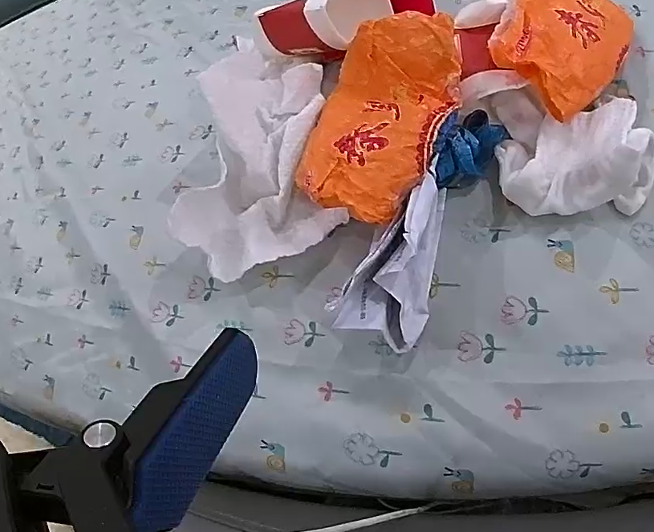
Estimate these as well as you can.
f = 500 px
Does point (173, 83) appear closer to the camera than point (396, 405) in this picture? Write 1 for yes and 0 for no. 0
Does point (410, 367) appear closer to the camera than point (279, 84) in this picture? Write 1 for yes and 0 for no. 1
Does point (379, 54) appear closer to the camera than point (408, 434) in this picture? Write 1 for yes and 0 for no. 0
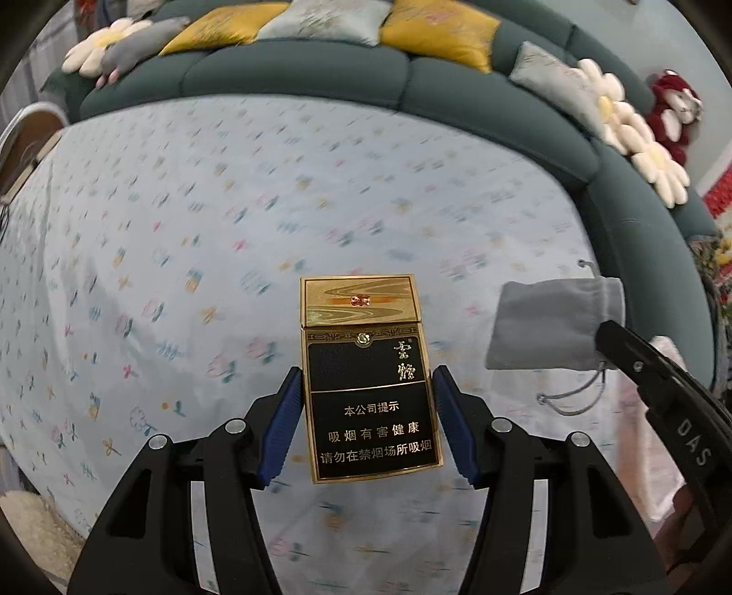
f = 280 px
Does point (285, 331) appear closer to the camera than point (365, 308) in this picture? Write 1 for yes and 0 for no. 0
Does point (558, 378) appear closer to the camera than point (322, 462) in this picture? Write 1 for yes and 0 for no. 0
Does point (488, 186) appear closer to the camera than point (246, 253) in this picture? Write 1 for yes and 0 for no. 0
